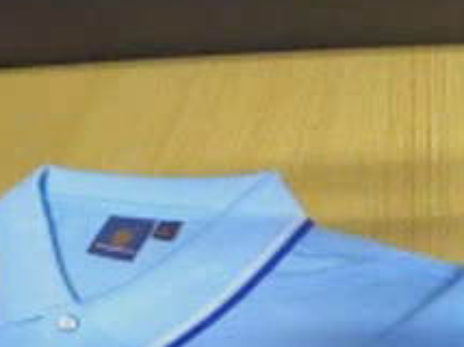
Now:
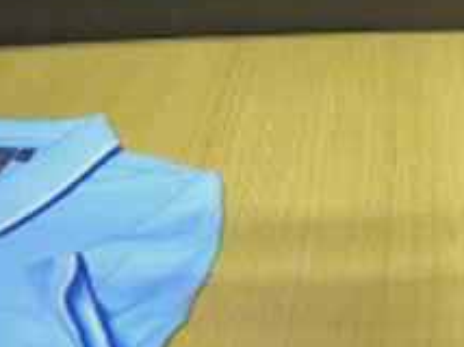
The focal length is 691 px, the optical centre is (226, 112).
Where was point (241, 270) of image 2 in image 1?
out of view
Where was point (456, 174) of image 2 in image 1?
out of view
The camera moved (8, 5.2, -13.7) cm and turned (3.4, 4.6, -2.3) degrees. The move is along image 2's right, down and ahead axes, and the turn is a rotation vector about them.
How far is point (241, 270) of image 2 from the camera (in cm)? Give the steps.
In image 1: out of view, so can't triangulate
Depth by eye ≈ 37.9 cm
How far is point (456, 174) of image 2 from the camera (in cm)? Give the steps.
In image 1: out of view, so can't triangulate
Depth by eye ≈ 41.6 cm
